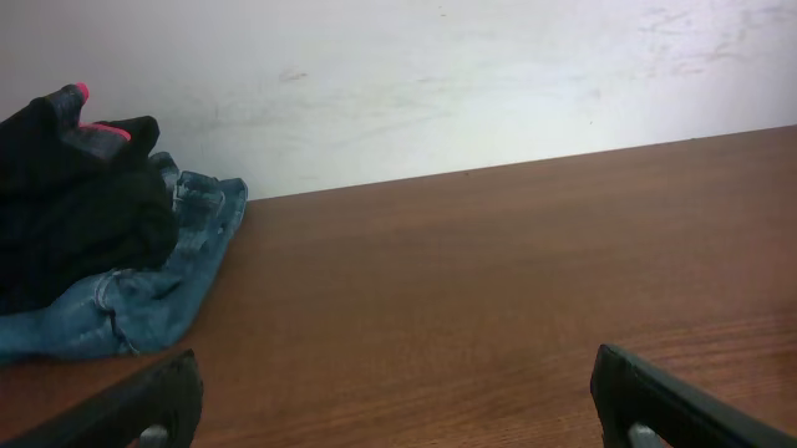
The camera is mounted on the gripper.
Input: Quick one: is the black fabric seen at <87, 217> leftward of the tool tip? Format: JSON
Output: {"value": true}
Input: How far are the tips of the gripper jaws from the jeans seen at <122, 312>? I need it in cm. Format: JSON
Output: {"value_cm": 32.9}
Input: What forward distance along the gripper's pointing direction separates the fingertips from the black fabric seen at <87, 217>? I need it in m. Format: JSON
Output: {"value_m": 0.244}
